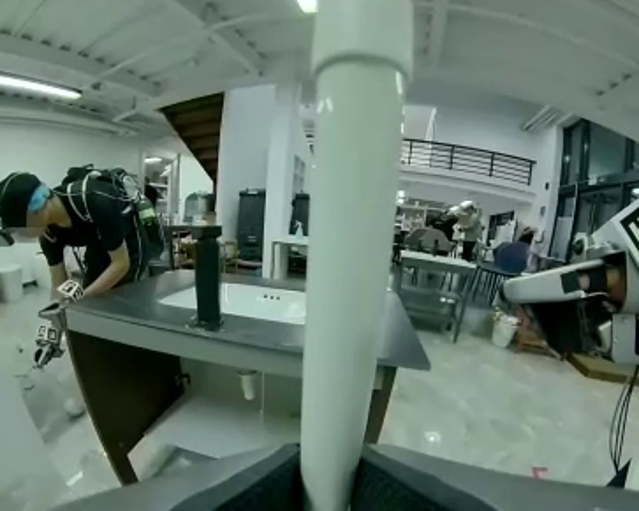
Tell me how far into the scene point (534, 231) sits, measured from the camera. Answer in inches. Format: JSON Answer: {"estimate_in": 226.7}
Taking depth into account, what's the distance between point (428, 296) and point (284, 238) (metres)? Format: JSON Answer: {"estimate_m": 1.697}
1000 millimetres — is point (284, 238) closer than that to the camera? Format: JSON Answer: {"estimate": false}
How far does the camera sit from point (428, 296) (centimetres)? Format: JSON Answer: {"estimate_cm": 282.6}
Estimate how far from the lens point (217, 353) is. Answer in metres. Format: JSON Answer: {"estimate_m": 0.439}
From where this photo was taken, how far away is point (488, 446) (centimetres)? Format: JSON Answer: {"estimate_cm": 98.8}
